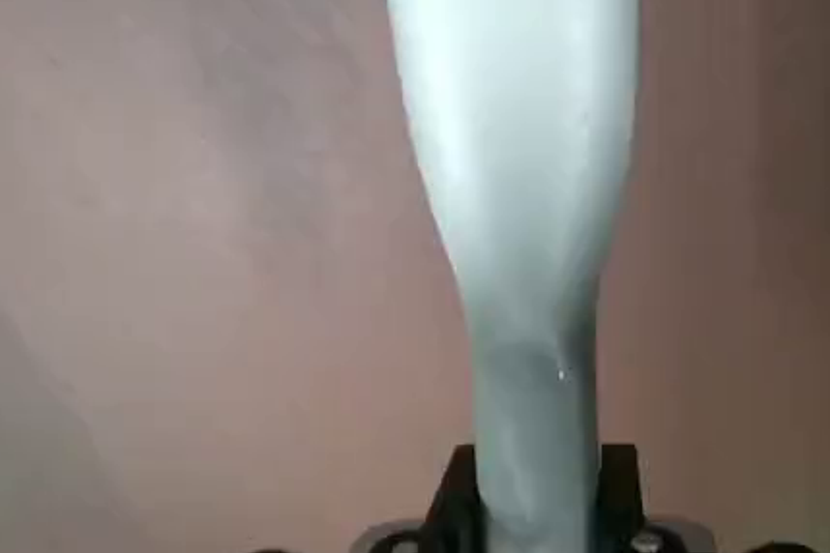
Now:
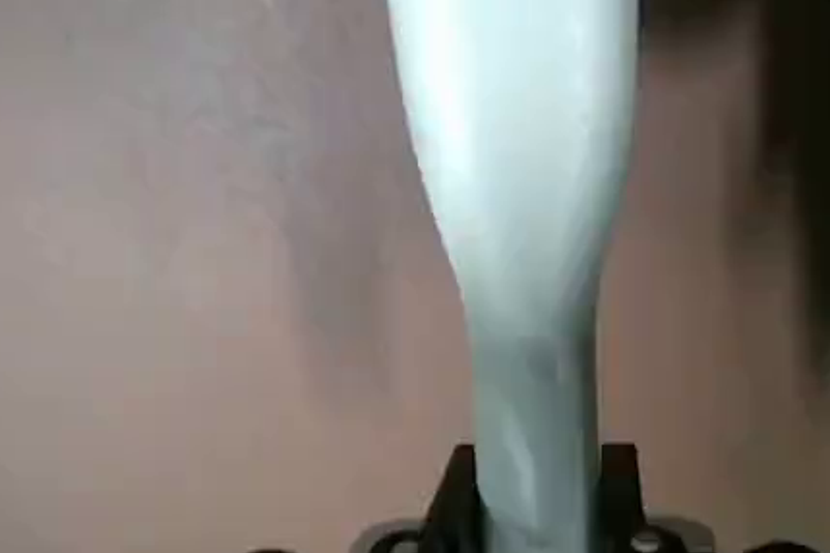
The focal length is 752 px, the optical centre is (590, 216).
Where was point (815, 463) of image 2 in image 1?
[767, 426]
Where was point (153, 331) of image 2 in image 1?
[284, 350]
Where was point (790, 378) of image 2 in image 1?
[741, 366]
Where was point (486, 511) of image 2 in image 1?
on the gripper
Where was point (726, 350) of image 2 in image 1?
[693, 348]
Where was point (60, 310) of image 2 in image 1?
[218, 337]
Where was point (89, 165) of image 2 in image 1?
[238, 239]
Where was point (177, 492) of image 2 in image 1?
[302, 463]
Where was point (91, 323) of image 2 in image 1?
[240, 346]
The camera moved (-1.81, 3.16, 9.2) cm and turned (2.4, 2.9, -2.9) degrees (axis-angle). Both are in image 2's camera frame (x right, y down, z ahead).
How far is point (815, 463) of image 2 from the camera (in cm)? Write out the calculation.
In image 1: (767, 426)
Lens distortion: small
Without the rotation = (767, 426) rotated by (-2.4, -2.9, 2.9) degrees = (718, 466)
Parallax in x = 718 - 815 = -97 px
Pixels from centre = 718 - 590 = 128 px
Depth = (focal length * move right - pixels from centre * move ahead) / parallax = (752 * (-1.81) - 128 * 9.2) / (-97) = (-1361.12 - 1177.6) / (-97) = -2538.72 / (-97) = 26.2 cm
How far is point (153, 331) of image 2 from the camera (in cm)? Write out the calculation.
In image 1: (284, 350)
Lens distortion: small
Without the rotation = (284, 350) rotated by (-2.4, -2.9, 2.9) degrees = (228, 369)
Parallax in x = 228 - 153 = 75 px
Pixels from centre = 228 - 590 = -362 px
Depth = (focal length * move right - pixels from centre * move ahead) / parallax = (752 * (-1.81) - (-362) * 9.2) / 75 = (-1361.12 - (-3330.4)) / 75 = 1969.28 / 75 = 26.3 cm
